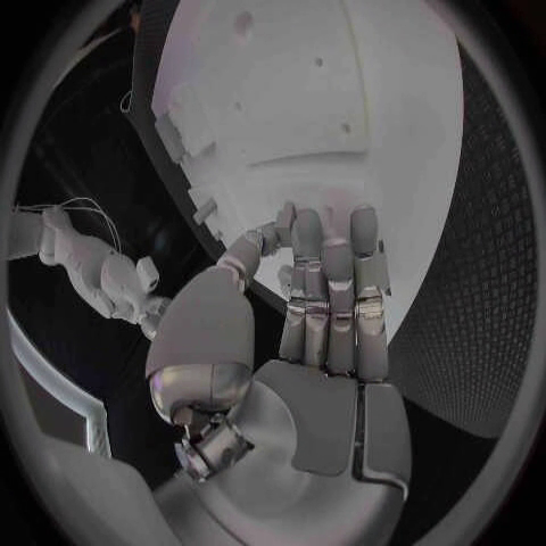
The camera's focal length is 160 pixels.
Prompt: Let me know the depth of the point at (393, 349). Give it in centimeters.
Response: 15.6

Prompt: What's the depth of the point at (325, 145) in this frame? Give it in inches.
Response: 3.0

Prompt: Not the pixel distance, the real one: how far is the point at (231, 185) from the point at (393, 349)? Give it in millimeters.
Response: 261

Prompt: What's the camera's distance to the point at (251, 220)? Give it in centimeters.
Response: 19.4

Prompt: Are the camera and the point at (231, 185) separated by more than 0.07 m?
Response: Yes

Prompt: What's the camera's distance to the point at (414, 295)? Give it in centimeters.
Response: 10.0

